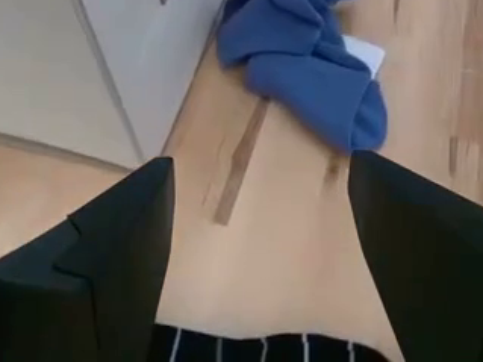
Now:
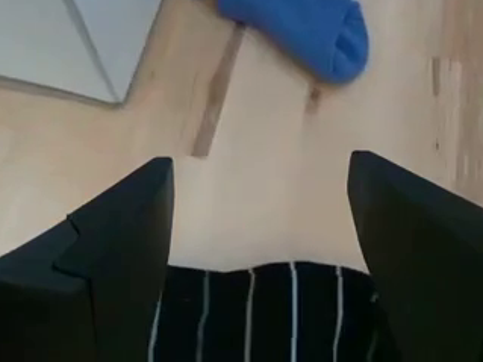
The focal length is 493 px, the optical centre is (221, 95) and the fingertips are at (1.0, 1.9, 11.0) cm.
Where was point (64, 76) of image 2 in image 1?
[98, 143]
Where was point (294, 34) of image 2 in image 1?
[315, 109]
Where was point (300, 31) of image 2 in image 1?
[321, 106]
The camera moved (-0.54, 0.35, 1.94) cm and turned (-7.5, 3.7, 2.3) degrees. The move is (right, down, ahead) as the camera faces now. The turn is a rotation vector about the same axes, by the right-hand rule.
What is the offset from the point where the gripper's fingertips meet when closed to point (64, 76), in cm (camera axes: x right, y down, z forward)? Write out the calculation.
Match in image 1: (98, 143)
Lens distortion: small
Corrected for the turn = (98, 143) rotated by (7.5, -3.7, -2.3) degrees = (65, 84)
Parallax in y = 84 - 76 = 8 px, too small to triangulate
Estimated depth ~ 27.2 cm
Right of the camera = (x - centre x) * depth / focal length = (64 - 221) * 27.2 / 493 = -8.7 cm
Down from the camera = (y - centre y) * depth / focal length = (76 - 95) * 27.2 / 493 = -1.0 cm
From the fingertips = (right, down, depth) - fingertips = (-8.7, -1.0, 27.2) - (1.0, 1.9, 11.0) = (-9.7, -2.9, 16.2) cm
Between the fingers? no
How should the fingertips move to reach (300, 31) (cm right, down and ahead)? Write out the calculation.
Match in image 1: (321, 106)
Lens distortion: small, but the point shifts too little to triangulate reliably
Estimated depth ~ 30.3 cm
Right of the camera = (x - centre x) * depth / focal length = (300 - 221) * 30.3 / 493 = 4.9 cm
Down from the camera = (y - centre y) * depth / focal length = (31 - 95) * 30.3 / 493 = -3.9 cm
From the fingertips = (right, down, depth) - fingertips = (4.9, -3.9, 30.3) - (1.0, 1.9, 11.0) = (3.9, -5.8, 19.3) cm
Between the fingers? no
